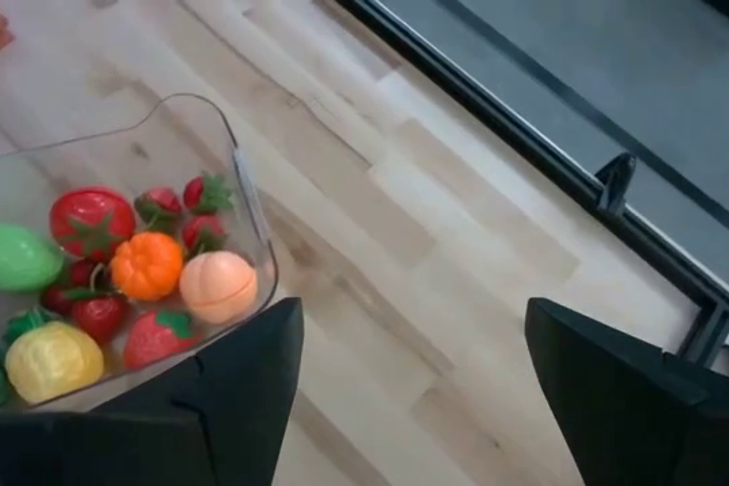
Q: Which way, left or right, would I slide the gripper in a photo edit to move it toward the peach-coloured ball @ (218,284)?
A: Left
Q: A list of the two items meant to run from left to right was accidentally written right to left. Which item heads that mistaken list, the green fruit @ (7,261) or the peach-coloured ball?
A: The peach-coloured ball
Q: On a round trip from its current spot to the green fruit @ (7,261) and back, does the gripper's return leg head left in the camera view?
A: No
